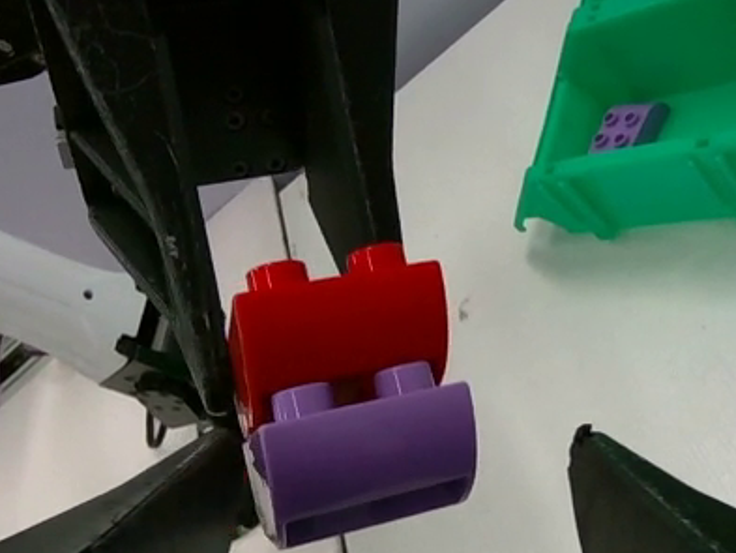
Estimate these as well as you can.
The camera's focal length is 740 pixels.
Need the farther of the spot at pixel <107, 512> and the spot at pixel <527, 463> from the camera. Answer: spot at pixel <527, 463>
Need the farther of the spot at pixel <703, 357> and the spot at pixel <154, 313> from the camera. Answer: spot at pixel <154, 313>
Need the farther of the spot at pixel <540, 540> and the spot at pixel <57, 448> from the camera. Answer: spot at pixel <57, 448>
Estimate depth: the spot at pixel <521, 332>. Use centimeters. Answer: 48
